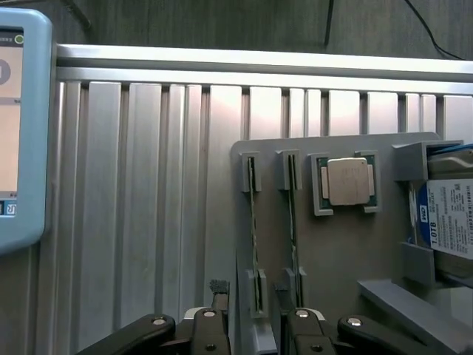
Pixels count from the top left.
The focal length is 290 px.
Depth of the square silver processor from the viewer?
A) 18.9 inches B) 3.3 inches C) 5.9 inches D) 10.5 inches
D)
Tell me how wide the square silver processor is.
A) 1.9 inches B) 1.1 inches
A)
